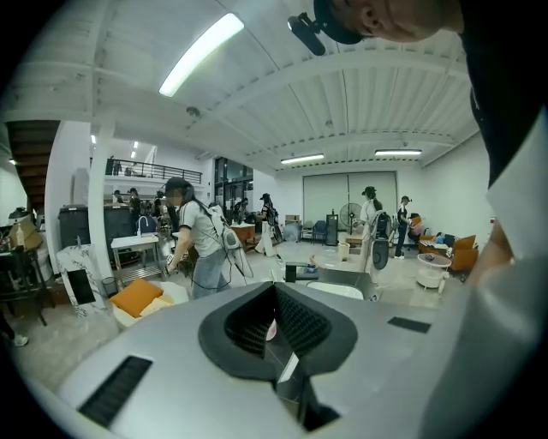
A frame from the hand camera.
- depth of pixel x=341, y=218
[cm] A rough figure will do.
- 422 cm
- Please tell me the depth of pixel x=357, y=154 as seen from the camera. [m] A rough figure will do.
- 3.39 m
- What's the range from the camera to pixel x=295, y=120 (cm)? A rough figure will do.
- 213 cm
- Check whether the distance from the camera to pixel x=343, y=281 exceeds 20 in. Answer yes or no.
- Yes
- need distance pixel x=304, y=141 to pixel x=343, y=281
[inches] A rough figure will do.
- 129 in
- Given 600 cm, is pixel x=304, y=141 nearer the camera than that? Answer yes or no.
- Yes
